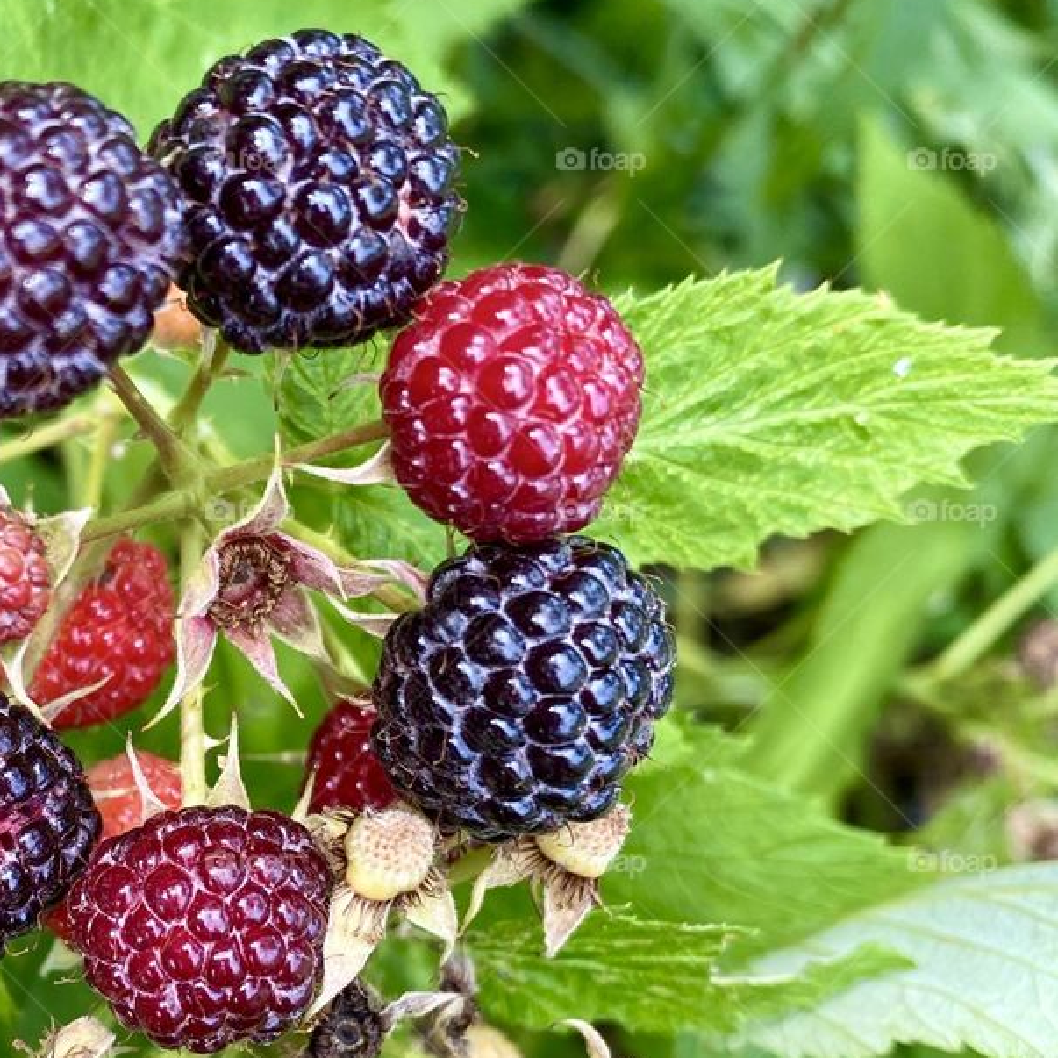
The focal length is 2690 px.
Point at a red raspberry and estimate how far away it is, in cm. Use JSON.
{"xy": [513, 404], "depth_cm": 11.5}
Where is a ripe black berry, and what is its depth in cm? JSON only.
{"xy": [9, 248], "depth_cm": 10.9}
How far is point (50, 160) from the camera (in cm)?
11.0
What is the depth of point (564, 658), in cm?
11.4
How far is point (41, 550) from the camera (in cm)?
12.2
